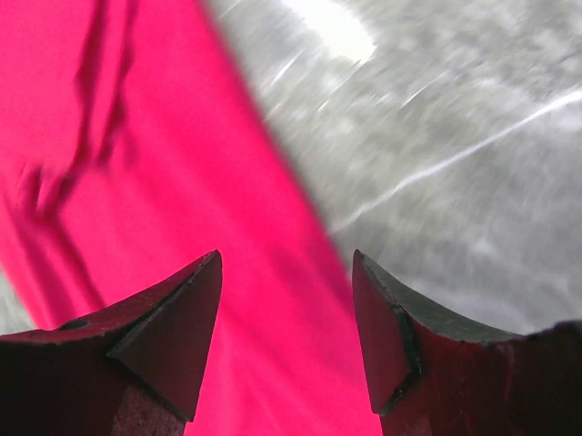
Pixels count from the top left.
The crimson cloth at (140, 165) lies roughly 10.6 centimeters from the fingertips.
